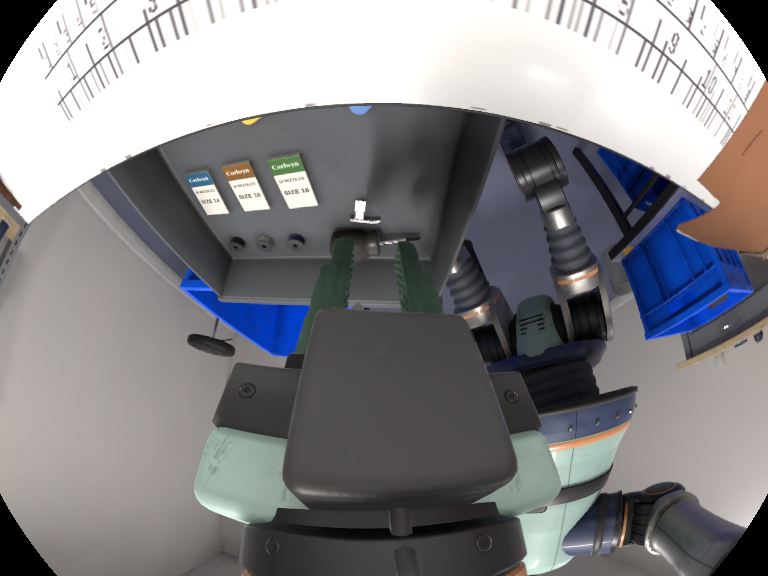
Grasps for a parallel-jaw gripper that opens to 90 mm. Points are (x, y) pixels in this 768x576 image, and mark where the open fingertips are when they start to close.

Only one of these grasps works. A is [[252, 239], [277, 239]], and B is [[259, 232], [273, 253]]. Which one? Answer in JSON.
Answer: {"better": "A", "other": "blocked"}

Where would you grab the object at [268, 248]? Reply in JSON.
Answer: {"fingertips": [[251, 238], [279, 241]]}

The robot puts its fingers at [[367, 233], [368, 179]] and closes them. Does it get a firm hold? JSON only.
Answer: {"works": false, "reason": "blocked"}

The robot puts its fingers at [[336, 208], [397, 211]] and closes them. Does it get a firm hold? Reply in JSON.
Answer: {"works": true}

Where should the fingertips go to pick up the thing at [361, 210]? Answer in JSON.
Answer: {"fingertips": [[340, 207], [393, 211]]}

